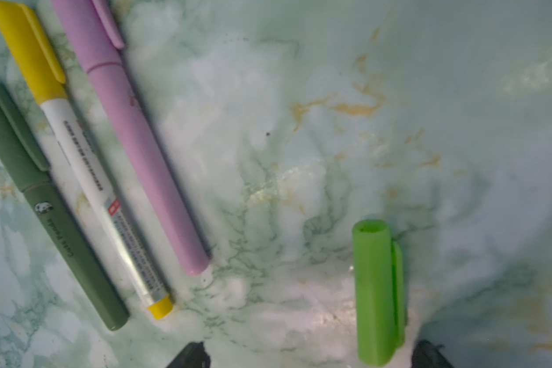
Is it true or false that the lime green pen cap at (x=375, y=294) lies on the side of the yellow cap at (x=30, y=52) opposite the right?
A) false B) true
A) false
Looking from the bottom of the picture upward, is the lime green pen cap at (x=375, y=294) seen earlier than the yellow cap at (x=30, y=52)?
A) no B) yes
B) yes
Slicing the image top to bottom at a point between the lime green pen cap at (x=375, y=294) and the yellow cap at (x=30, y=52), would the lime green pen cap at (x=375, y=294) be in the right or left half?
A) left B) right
B) right
